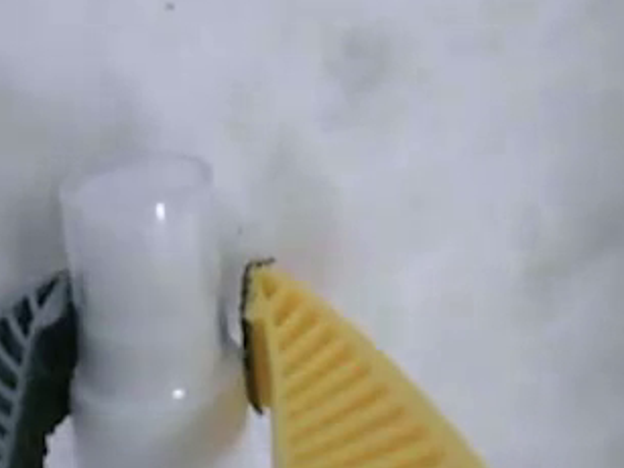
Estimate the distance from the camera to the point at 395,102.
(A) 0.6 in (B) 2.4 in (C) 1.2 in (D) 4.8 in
(D)
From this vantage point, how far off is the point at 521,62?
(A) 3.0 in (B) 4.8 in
(B)
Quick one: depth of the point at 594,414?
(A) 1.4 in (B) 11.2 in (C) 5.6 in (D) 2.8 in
(C)
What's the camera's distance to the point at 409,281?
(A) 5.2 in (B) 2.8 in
(A)
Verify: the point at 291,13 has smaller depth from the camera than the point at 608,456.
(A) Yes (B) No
(A)
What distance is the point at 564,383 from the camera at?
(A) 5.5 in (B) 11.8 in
(A)
